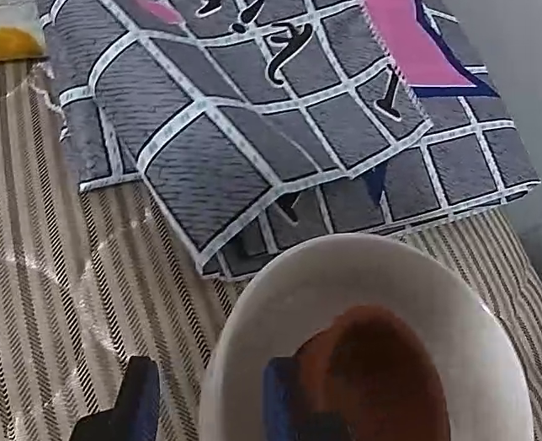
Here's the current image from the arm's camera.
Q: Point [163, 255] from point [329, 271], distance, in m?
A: Approx. 0.075 meters.
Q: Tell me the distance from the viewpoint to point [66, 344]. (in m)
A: Approx. 0.177 meters.
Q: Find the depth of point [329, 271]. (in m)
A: Approx. 0.178 meters.
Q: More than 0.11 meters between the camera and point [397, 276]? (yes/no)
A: Yes.
